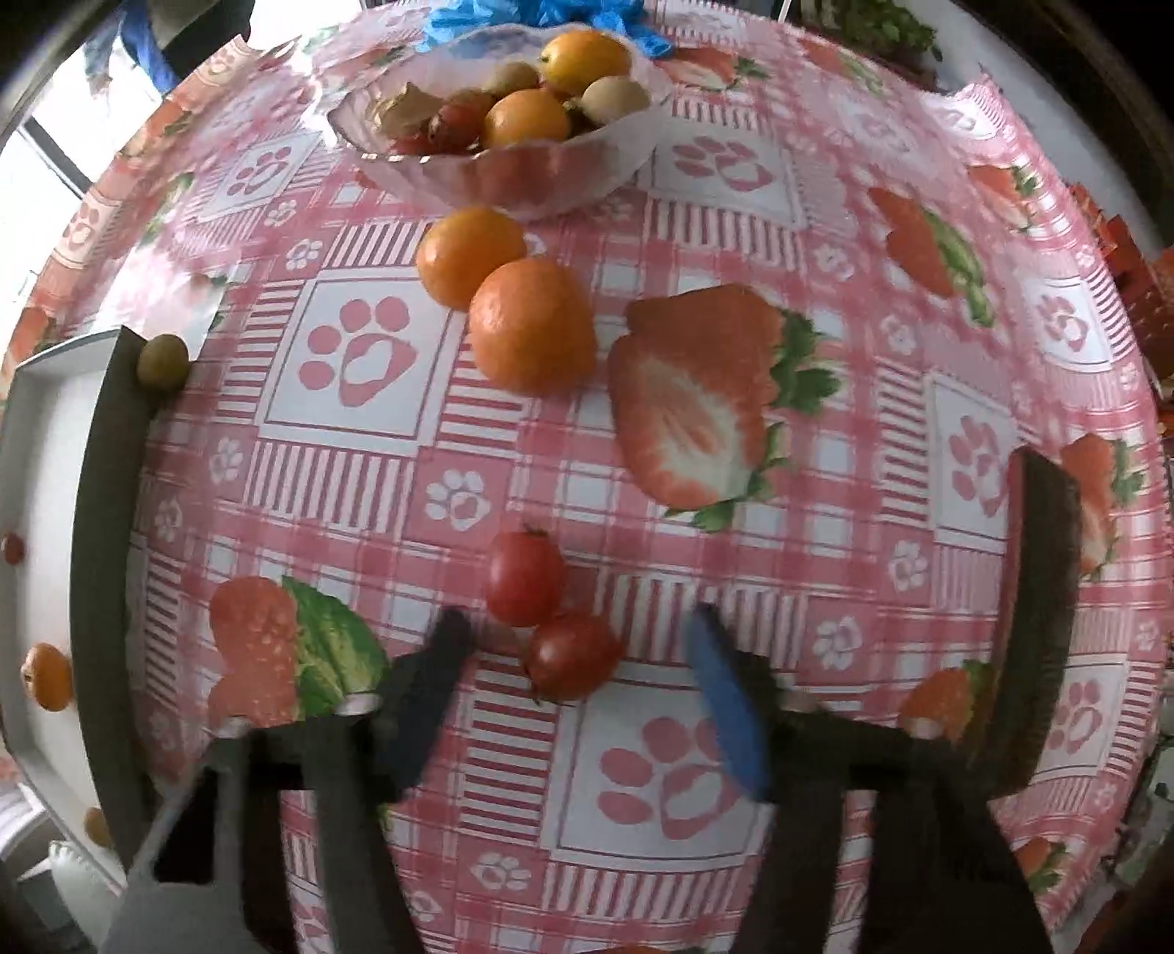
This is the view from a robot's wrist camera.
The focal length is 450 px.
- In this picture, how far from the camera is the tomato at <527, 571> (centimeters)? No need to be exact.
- 11 centimeters
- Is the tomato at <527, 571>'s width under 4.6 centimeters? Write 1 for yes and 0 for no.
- 1
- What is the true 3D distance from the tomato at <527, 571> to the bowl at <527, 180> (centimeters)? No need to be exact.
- 13 centimeters
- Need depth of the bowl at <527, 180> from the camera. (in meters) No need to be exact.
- 0.12 meters
